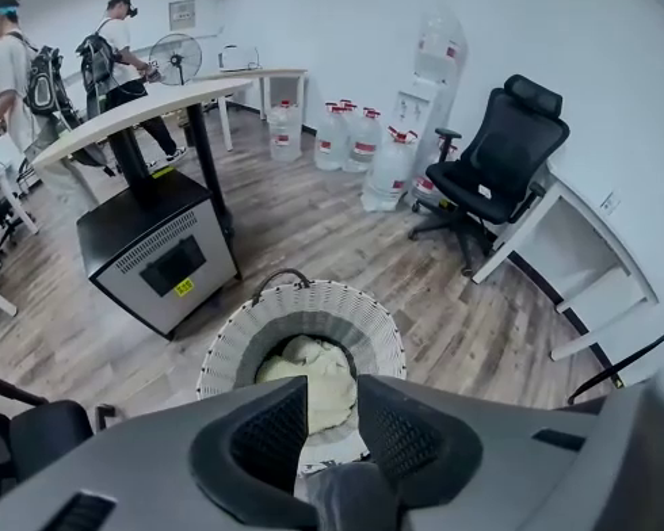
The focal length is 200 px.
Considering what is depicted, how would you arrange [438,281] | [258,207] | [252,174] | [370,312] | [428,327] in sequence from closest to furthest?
[370,312] → [428,327] → [438,281] → [258,207] → [252,174]

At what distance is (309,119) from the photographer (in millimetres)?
2475

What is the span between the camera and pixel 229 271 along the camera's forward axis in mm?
880

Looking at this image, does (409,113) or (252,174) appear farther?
(252,174)

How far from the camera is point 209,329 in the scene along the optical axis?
0.828m

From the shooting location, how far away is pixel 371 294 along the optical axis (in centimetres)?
106.8

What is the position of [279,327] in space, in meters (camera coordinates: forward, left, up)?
(0.584, 0.156, -0.184)

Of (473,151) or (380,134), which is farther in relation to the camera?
(380,134)

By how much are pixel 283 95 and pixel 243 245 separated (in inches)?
112.12

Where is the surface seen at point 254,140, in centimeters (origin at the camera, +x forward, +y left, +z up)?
(234.8, 99.7, 163.5)

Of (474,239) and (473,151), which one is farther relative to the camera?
(474,239)

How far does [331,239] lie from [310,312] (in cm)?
77.2

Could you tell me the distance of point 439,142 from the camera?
131.1 centimetres

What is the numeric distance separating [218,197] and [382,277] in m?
1.179

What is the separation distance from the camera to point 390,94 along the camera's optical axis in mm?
1591

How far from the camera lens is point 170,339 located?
75.2cm

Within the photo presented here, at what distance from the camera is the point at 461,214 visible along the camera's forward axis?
1289 mm

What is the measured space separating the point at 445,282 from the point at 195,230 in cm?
131.5

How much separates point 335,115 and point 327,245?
1216 mm

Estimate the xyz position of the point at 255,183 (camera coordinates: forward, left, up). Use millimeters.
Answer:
(1649, 655, 713)

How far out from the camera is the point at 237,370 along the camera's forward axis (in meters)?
0.462

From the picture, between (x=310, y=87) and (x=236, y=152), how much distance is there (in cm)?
127.6

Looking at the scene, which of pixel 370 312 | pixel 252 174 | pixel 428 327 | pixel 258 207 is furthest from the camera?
pixel 252 174
